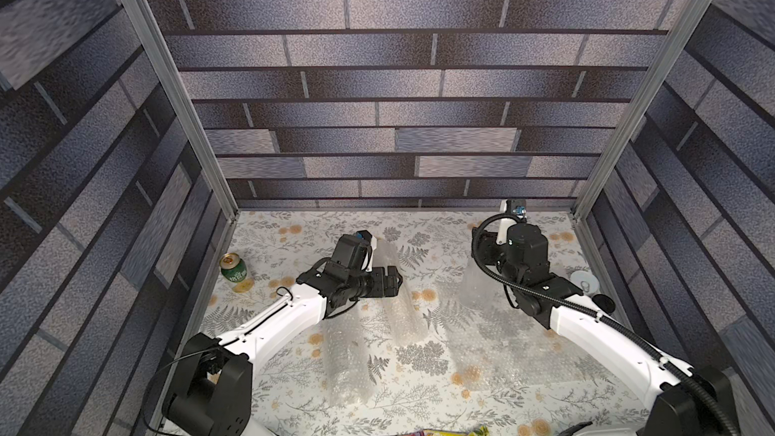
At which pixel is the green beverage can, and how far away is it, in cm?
(234, 268), 95.4 cm
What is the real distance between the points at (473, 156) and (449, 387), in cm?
67.4
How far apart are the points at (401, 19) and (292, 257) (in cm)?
70.2
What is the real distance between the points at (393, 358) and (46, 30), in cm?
90.3
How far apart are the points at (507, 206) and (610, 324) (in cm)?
28.6
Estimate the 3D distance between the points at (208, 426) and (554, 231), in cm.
109.4
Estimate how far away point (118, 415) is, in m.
0.756
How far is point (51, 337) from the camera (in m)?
0.601
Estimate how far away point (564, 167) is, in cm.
115.5
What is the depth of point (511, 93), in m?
0.970
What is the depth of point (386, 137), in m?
1.068
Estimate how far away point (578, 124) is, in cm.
103.9
